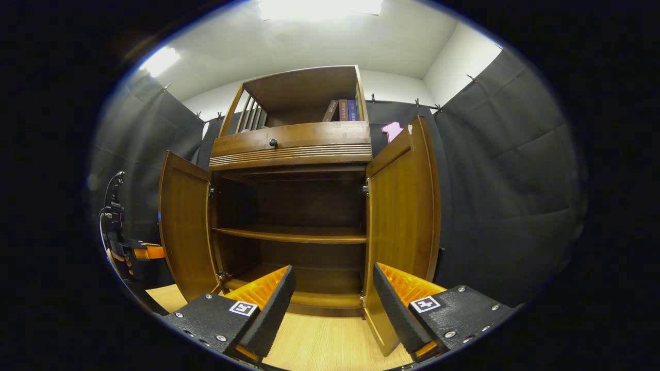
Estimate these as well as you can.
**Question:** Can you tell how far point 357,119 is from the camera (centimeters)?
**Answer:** 70.9 centimeters

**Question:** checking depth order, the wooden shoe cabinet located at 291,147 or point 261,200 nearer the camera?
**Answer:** the wooden shoe cabinet located at 291,147

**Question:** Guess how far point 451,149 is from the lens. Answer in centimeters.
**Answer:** 95.4 centimeters

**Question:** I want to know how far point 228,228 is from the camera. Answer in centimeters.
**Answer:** 55.2 centimeters

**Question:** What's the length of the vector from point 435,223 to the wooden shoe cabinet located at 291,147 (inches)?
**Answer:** 17.3 inches

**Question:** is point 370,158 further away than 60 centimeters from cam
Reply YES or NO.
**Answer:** NO

